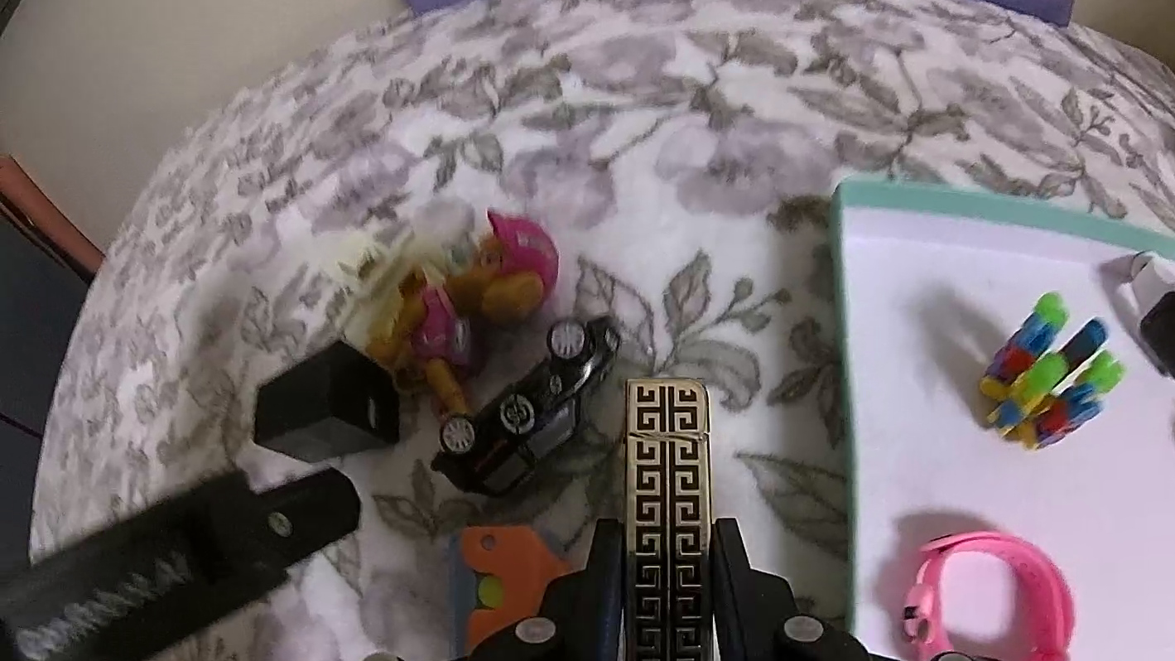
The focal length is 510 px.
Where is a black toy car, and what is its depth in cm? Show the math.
Position in the image: (494, 449)
Edges: (448, 480), (618, 333)
Size in the image = √((618 − 448)² + (480 − 333)²) = 225 px
Physical size ≈ 6.9 cm
Depth = focal length × physical size ÷ size in the image = 510 × 6.9 ÷ 225 = 15.6 cm
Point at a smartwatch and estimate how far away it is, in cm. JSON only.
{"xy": [1042, 584], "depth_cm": 12.0}
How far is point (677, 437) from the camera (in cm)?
12.2
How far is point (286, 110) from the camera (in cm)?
31.0
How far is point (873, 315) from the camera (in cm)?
17.0
